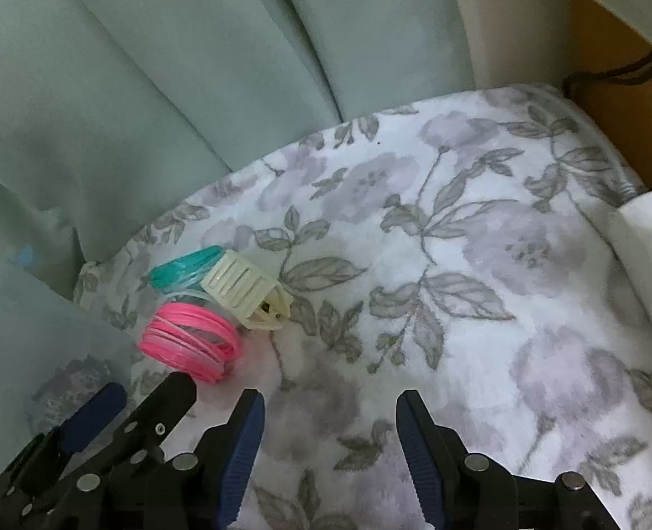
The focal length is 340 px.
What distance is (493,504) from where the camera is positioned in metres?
0.053

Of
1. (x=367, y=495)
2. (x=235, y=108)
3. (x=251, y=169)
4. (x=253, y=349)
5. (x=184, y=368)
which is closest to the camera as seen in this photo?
(x=367, y=495)

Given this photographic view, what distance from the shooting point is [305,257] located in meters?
0.236

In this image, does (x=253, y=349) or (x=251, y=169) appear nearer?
(x=253, y=349)

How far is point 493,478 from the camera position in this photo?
0.062 meters

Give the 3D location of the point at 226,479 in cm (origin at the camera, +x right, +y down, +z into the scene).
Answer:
(-2.4, 5.1, 6.8)

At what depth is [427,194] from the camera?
0.217 meters

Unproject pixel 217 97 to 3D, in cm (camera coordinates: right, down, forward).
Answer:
(-8.3, -13.3, 23.4)

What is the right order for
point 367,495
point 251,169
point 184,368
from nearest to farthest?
point 367,495
point 184,368
point 251,169

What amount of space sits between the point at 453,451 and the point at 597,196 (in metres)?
0.187

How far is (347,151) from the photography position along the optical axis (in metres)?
0.278

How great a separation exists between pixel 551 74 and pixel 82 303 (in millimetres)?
605

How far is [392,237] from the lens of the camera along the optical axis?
213 millimetres

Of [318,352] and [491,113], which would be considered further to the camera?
[491,113]

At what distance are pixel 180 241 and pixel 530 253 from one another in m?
0.309

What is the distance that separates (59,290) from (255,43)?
1.425 feet

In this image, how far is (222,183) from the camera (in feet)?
1.033

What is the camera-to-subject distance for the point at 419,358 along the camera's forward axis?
6.53 inches

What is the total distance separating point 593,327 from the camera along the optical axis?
0.130 meters

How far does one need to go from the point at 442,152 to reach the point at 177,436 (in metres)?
0.285

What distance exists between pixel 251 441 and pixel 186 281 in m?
0.145

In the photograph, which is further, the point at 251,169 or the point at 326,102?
the point at 251,169

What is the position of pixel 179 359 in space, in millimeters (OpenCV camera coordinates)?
(-86, 53, 181)
